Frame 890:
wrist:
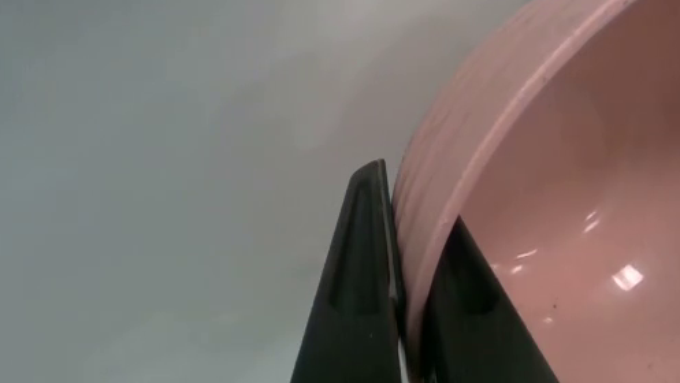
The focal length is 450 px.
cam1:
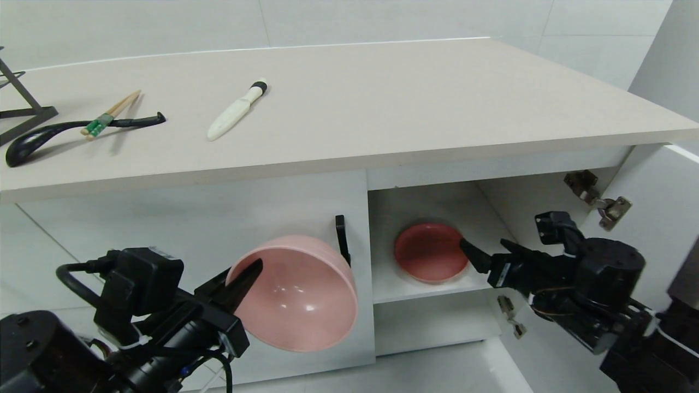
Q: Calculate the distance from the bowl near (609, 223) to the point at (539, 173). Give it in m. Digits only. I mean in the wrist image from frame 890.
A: 0.04
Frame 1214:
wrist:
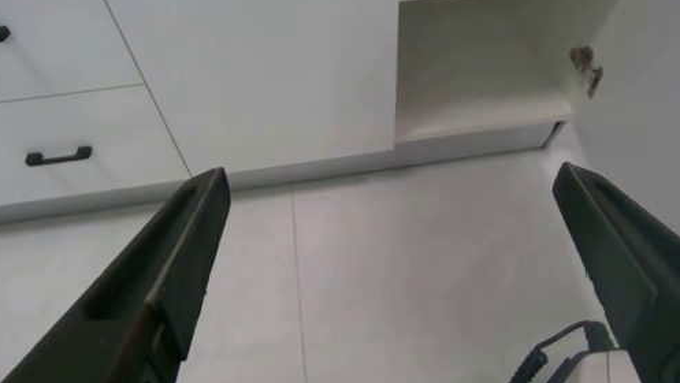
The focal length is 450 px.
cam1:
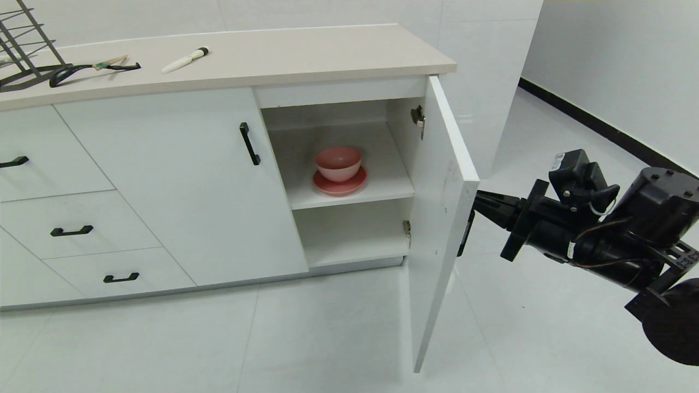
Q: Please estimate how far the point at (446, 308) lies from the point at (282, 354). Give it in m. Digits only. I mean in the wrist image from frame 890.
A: 0.18
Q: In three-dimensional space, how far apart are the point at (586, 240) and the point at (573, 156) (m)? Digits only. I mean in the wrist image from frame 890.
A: 0.03
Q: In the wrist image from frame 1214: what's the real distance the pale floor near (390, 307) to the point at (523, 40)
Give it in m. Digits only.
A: 0.66
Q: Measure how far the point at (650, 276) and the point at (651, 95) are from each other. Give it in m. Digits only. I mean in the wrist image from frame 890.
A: 0.06
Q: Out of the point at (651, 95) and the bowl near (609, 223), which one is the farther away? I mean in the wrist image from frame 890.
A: bowl near (609, 223)
